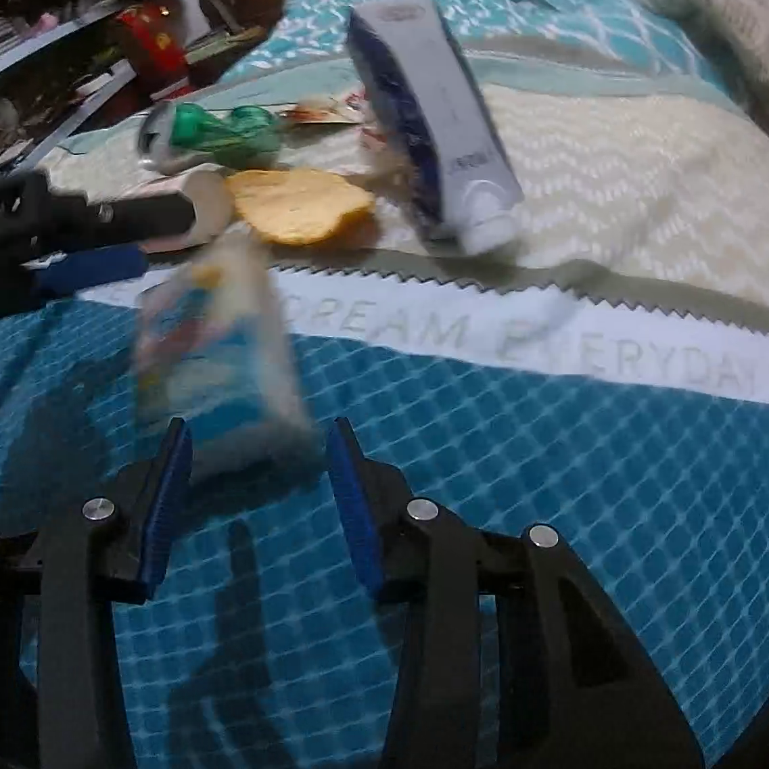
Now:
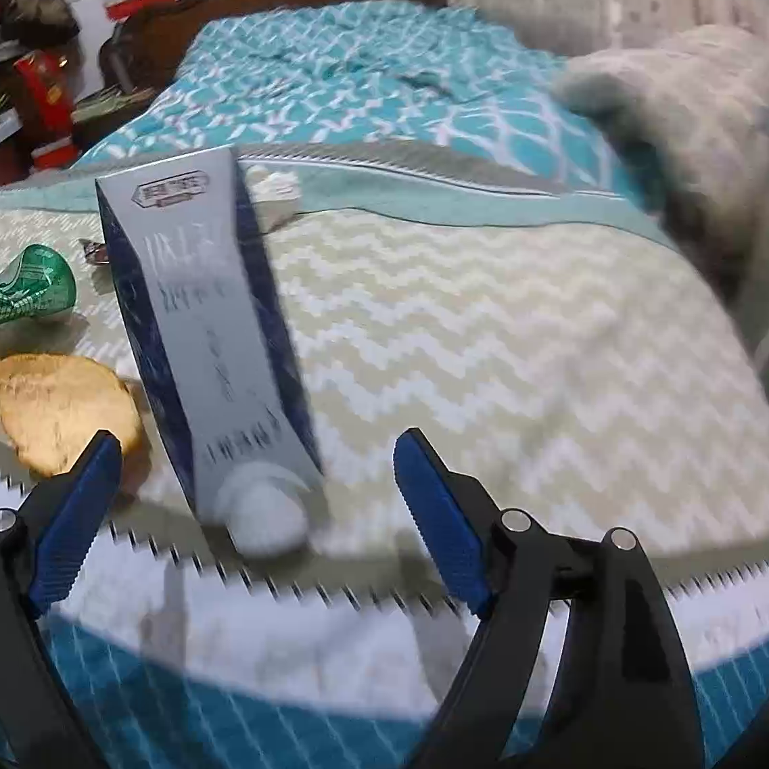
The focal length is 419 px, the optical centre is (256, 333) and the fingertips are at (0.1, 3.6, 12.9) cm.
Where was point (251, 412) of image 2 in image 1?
[474, 143]
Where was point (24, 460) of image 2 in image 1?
[270, 240]
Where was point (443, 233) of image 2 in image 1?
[563, 99]
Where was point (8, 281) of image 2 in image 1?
[229, 122]
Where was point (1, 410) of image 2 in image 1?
[241, 211]
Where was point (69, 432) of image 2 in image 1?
[303, 222]
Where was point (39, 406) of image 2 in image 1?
[273, 209]
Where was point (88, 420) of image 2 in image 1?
[318, 212]
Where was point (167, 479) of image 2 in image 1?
[398, 236]
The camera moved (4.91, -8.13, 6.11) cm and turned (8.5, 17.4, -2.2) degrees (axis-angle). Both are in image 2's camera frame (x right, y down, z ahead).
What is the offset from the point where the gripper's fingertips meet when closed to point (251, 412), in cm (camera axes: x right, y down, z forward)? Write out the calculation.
Same point in image 1: (474, 143)
Lens distortion: too large to triangulate
Estimated depth ≈ 12.6 cm
Right of the camera = (x - centre x) × depth / focal length = (251 - 256) × 12.6 / 419 = -0.2 cm
Down from the camera = (y - centre y) × depth / focal length = (412 - 333) × 12.6 / 419 = 2.4 cm
Offset = (right, down, depth) - fingertips = (-0.2, 2.4, 12.6) - (0.1, 3.6, 12.9) = (-0.3, -1.2, -0.3) cm
If I closed now, would that point be between the fingertips? maybe
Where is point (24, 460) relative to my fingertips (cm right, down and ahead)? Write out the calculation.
Same point in image 1: (270, 240)
Lens distortion: too large to triangulate
Estimated depth ≈ 17.3 cm
Right of the camera ≈ -11.2 cm
Down from the camera ≈ 6.1 cm
Offset = (right, down, depth) - fingertips = (-11.2, 6.1, 17.3) - (0.1, 3.6, 12.9) = (-11.3, 2.5, 4.4) cm
If I closed now, would that point be between the fingertips? no
